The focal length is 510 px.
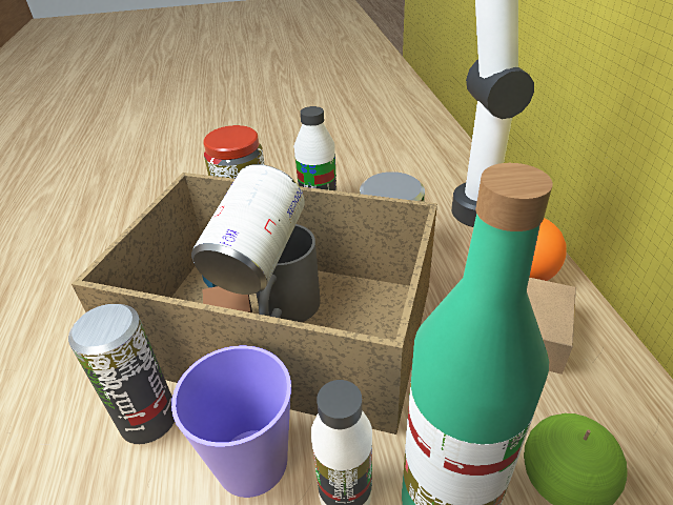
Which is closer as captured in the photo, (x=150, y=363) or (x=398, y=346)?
(x=398, y=346)

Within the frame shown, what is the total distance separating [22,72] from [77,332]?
1.17 meters

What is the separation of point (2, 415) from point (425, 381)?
43.6cm

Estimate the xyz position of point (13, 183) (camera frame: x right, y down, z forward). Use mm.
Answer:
(-534, -114, 837)

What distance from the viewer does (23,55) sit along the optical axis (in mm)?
1369

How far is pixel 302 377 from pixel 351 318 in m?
0.14

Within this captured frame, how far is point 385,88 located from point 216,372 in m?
0.83

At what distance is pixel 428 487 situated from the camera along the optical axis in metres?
0.34

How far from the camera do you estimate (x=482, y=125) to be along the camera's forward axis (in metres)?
0.62

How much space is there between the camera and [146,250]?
1.790 feet

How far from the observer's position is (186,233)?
24.33 inches

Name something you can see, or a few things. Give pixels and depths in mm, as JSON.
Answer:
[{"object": "bottle", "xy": [314, 152], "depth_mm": 649}, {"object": "can", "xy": [124, 371], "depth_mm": 398}]

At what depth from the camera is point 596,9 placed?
83.6 cm

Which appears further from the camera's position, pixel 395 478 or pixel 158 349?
pixel 158 349

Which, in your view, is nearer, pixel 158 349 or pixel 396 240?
pixel 158 349

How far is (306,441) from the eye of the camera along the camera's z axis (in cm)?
45.7

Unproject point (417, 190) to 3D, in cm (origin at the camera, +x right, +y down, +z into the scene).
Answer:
(9.1, -6.9, 56.8)

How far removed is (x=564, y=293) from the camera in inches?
20.79
